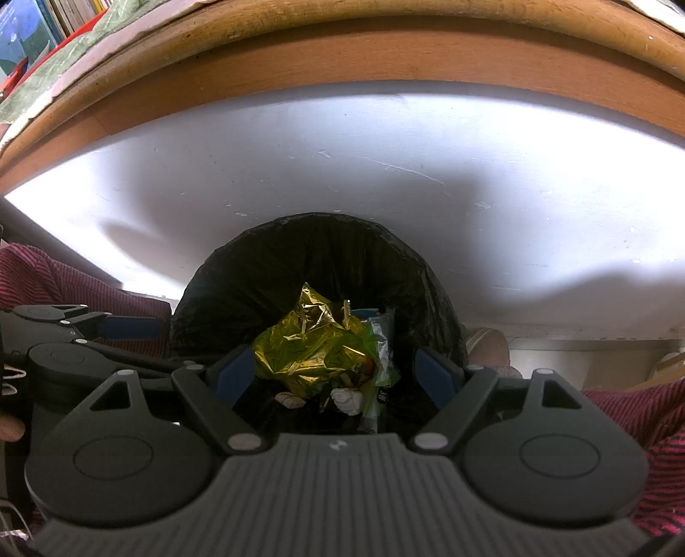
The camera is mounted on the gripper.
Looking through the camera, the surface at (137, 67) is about 13.1 cm away.
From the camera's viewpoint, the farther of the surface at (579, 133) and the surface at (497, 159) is the surface at (497, 159).
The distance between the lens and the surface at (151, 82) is 15.2 cm.
